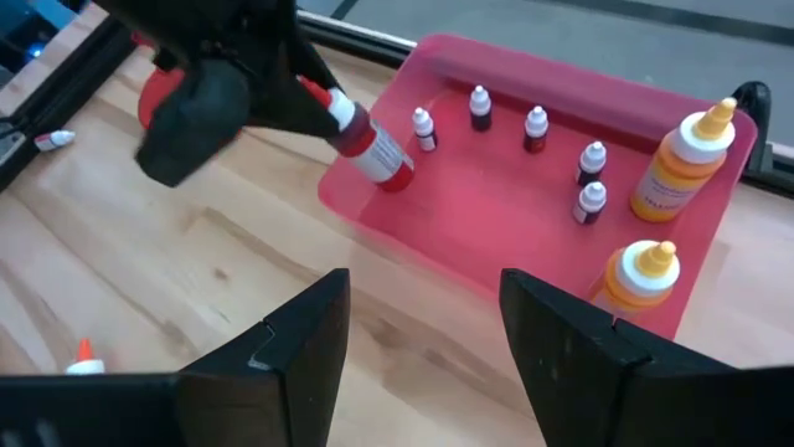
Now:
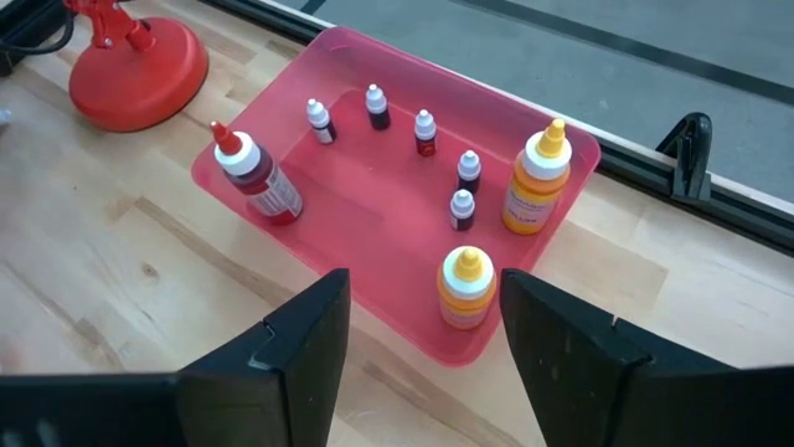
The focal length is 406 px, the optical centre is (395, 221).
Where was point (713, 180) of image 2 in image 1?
[777, 151]
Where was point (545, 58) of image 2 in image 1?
[581, 39]
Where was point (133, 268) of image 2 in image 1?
[205, 273]
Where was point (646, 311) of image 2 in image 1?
[710, 289]
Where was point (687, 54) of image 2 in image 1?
[741, 16]
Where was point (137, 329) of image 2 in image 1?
[215, 329]
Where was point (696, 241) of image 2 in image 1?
[761, 215]
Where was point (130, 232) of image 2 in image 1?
[201, 241]
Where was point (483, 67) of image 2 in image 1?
hidden
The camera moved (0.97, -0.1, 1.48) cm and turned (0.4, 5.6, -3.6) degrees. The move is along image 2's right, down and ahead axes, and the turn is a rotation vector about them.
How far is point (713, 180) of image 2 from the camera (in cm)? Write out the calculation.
Match in image 1: (777, 151)
Lens distortion: small
With the camera's turn undone = (777, 151) rotated by (-0.4, -5.6, 3.6) degrees = (711, 180)
Shift in x = 711 − 713 = -2 px, too small to triangulate
Depth ≈ 31.1 cm
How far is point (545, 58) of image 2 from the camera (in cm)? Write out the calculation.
Match in image 1: (581, 39)
Lens distortion: small
With the camera's turn undone = (581, 39) rotated by (-0.4, -5.6, 3.6) degrees = (545, 60)
Shift in y = 60 − 58 = 2 px, too small to triangulate
Depth ≈ 148.0 cm
